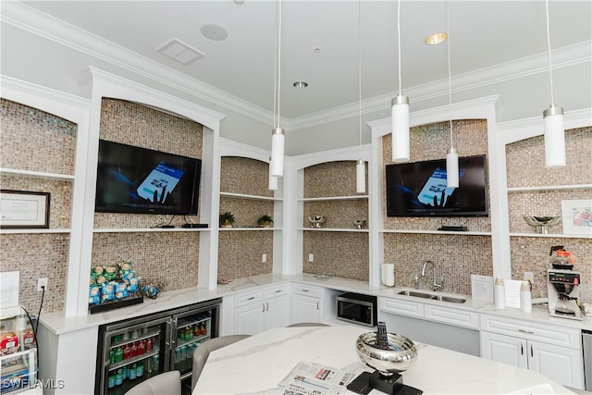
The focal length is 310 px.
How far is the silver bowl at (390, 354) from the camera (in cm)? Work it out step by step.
Edge pixels: (356, 352), (417, 352)
Actual size ≈ 28.6 cm
Size in pixels = 417 − 356 = 61 px
Distance from the camera = focal length × actual size / size in pixels = 310 × 28.6 / 61 = 145.3 cm
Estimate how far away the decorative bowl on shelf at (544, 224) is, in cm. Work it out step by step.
Edge pixels: (523, 219), (560, 220)
Actual size ≈ 33.5 cm
Size in pixels = √((560 − 523)² + (220 − 219)²) = 37 px
Distance from the camera = focal length × actual size / size in pixels = 310 × 33.5 / 37 = 280.7 cm
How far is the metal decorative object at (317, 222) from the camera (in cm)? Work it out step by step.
Edge pixels: (308, 219), (326, 219)
Actual size ≈ 25.1 cm
Size in pixels = 326 − 308 = 18 px
Distance from the camera = focal length × actual size / size in pixels = 310 × 25.1 / 18 = 432.3 cm
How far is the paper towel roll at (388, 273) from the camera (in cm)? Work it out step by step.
Edge pixels: (387, 262), (387, 287)
Actual size ≈ 27.5 cm
Size in pixels = 287 − 262 = 25 px
Distance from the camera = focal length × actual size / size in pixels = 310 × 27.5 / 25 = 341.0 cm
